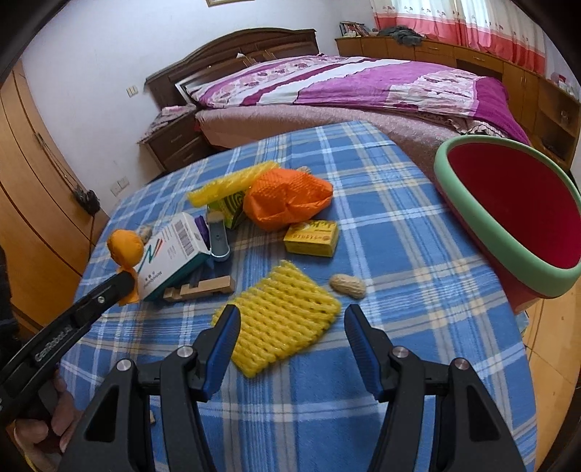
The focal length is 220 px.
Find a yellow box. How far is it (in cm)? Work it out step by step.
Location: (312, 238)
Edges: (309, 255), (313, 220)
Span in pixels = √((313 − 309)² + (255 − 220)²) = 35 px
True span ≈ 3.0 cm
Depth = focal length × true span / span in pixels = 220 × 3.0 / 35 = 18.9 cm
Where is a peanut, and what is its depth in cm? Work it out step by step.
Location: (346, 286)
Edges: (329, 279), (366, 291)
Span in pixels = √((366 − 329)² + (291 − 279)²) = 39 px
True span ≈ 2.9 cm
Depth = focal length × true span / span in pixels = 220 × 2.9 / 39 = 16.4 cm
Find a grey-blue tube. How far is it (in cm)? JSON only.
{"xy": [219, 240], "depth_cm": 20.4}
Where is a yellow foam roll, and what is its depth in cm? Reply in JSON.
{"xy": [232, 182], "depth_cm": 19.2}
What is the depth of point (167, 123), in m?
1.260
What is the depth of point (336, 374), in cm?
12.5
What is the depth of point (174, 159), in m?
1.404
